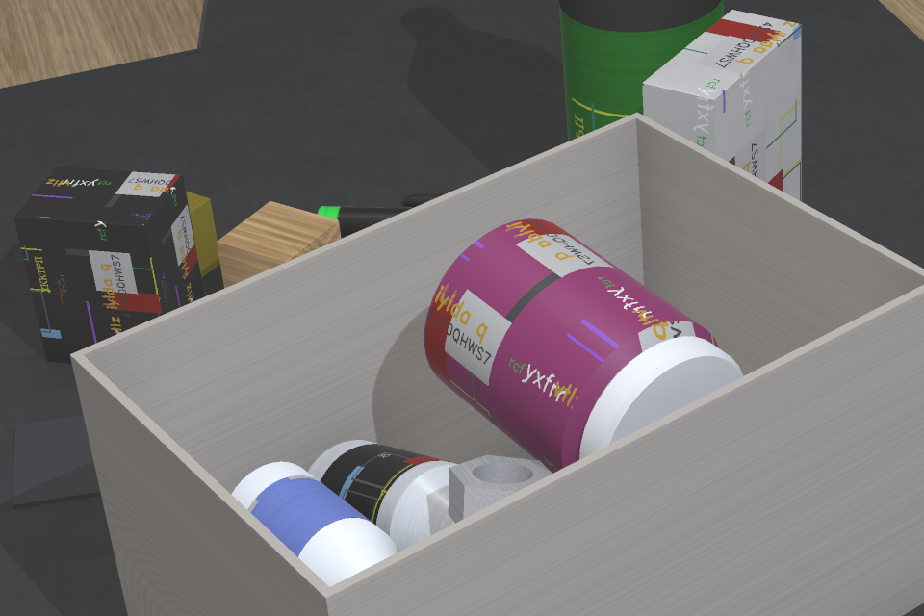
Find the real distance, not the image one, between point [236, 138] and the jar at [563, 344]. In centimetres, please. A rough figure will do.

Just about 58 cm.

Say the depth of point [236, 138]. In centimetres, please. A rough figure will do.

That's 141 cm.

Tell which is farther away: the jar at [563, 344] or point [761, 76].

Probably point [761, 76].

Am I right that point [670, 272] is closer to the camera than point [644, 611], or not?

no

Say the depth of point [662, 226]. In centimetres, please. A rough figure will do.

105 cm, roughly.

